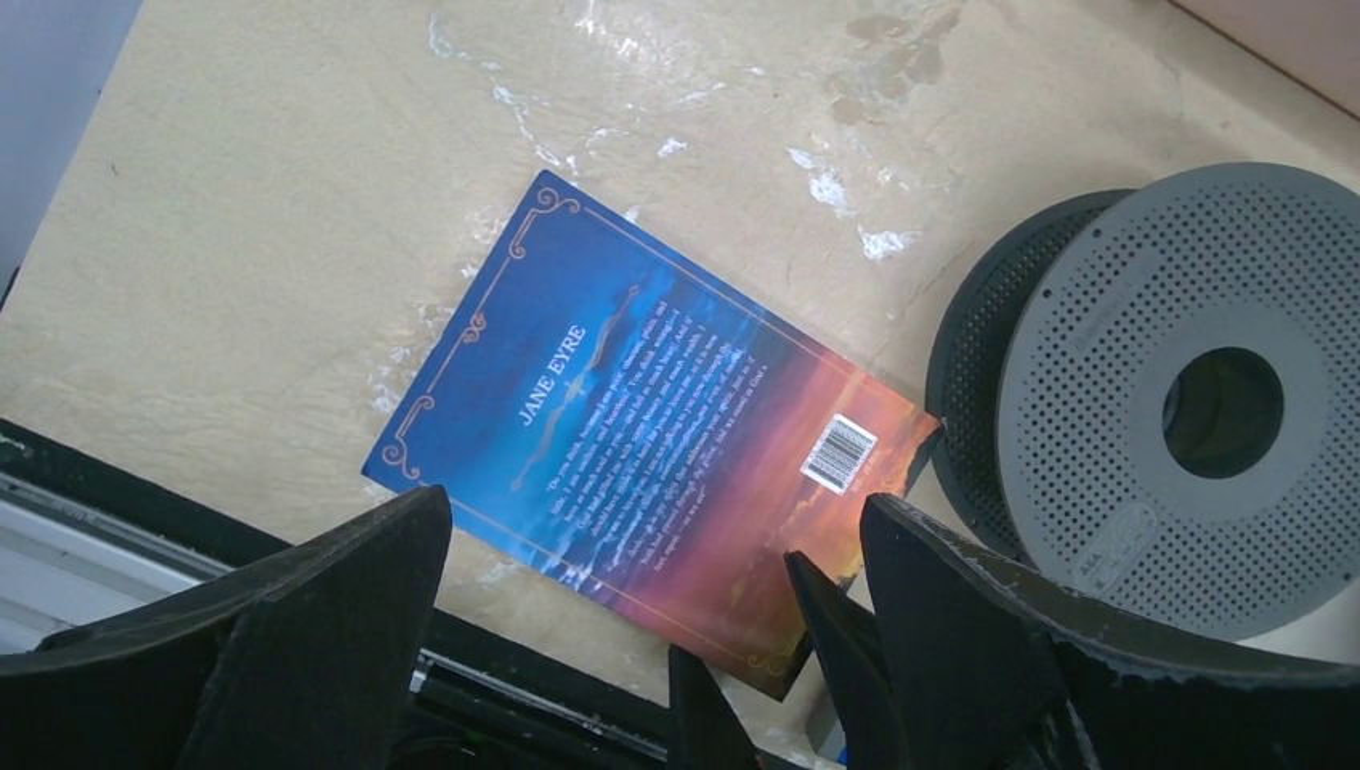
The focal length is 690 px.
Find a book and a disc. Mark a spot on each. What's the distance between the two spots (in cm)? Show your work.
Book: pixel (653, 441), depth ≈ 29.8 cm
Disc: pixel (1226, 313), depth ≈ 27.6 cm
Difference in the image plane ≈ 23.8 cm
Depth difference = 29.8 - 27.6 = 2.2 cm
Straight-line distance = √(difference in the image plane² + depth difference²) = √(23.8² + 2.2²) = 23.9 cm
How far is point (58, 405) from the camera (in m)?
0.299
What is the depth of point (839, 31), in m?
0.312
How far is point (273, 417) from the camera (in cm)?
30.8
